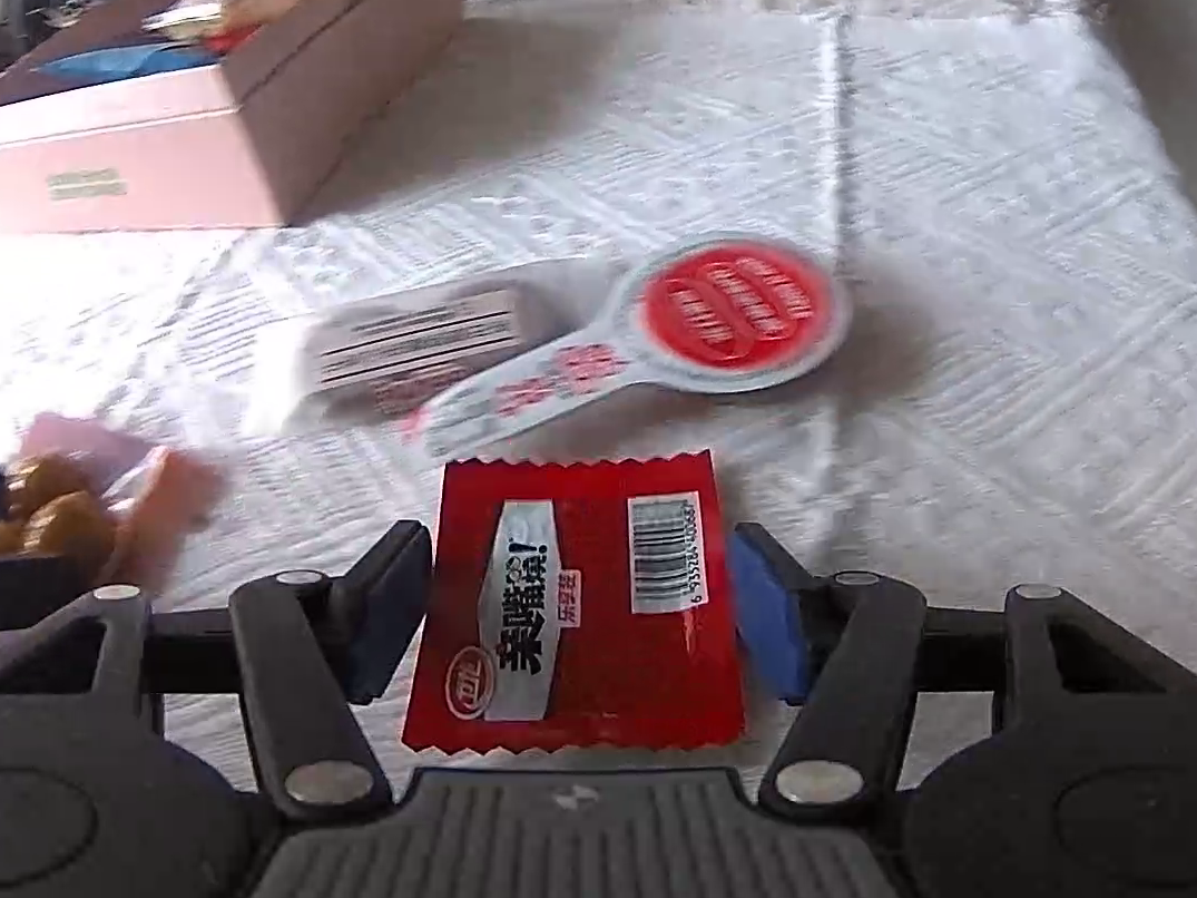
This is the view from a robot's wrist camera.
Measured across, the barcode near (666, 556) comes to 0.013 meters.
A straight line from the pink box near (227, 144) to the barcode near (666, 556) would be 0.217 meters long.
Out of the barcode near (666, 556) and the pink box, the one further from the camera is the pink box.
